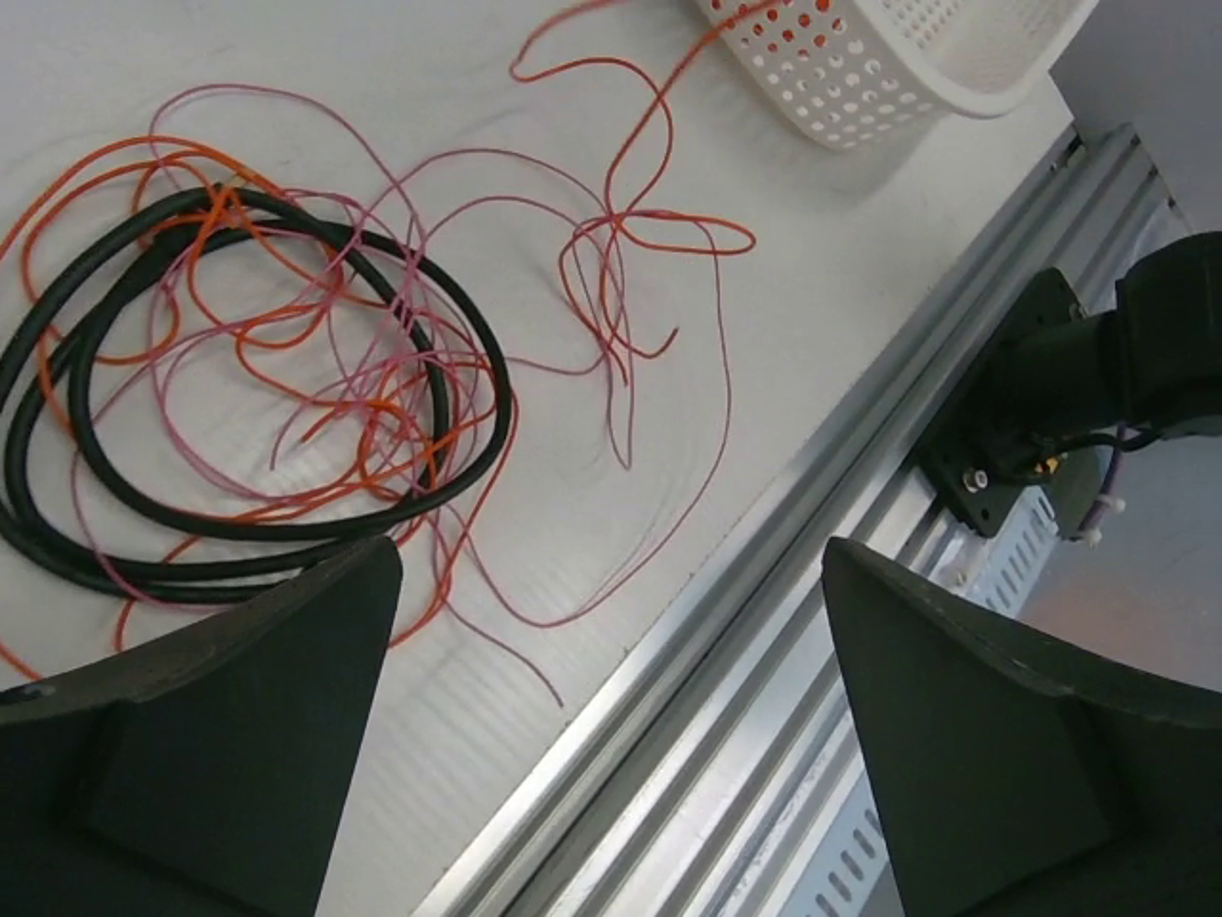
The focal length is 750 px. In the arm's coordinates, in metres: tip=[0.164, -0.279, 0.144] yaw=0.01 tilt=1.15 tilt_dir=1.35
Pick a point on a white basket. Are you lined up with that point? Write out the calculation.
White basket: pixel (854, 67)
Going straight down, the gripper lands at: (433, 587)
Error right in the image ≈ 0.161 m
Error up in the image ≈ 0.234 m
Image right, in the arm's axes = (cos(yaw), sin(yaw)) = (cos(0.01), sin(0.01)) = (1.000, 0.010)
Image up, in the arm's axes = (-sin(yaw), cos(yaw)) = (-0.010, 1.000)
Move = error right * image right + error up * image up = 0.161 * (1.000, 0.010) + 0.234 * (-0.010, 1.000) = (0.159, 0.236) m
Goal = tip + move = (0.164, -0.279) + (0.159, 0.236) = (0.323, -0.043) m
Distance to move = sqrt(0.159^2 + 0.236^2) = 0.285 m
Lined up (within 0.02 m)? 0.285 >= 0.02, so no
